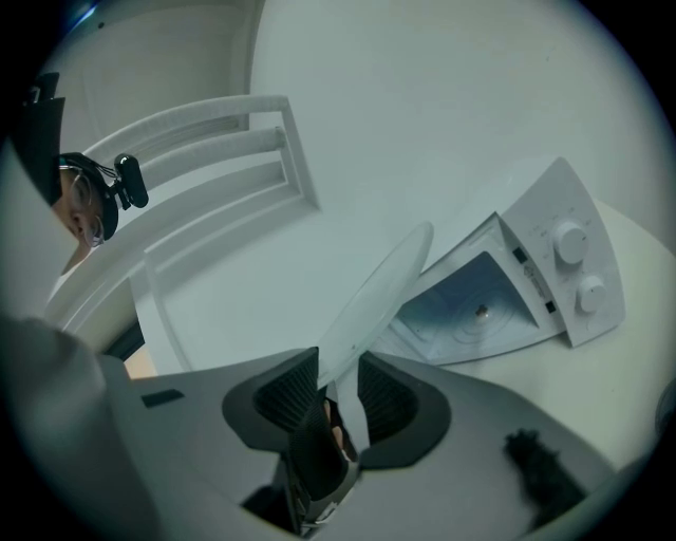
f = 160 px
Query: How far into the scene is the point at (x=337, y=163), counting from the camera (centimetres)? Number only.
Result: 65
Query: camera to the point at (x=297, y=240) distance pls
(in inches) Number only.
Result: 30
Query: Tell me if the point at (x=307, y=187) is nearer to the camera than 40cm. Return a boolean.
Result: false
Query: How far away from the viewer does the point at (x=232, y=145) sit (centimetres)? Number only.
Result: 59
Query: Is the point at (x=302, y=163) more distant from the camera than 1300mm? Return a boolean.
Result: false
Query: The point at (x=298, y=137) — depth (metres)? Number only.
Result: 0.69
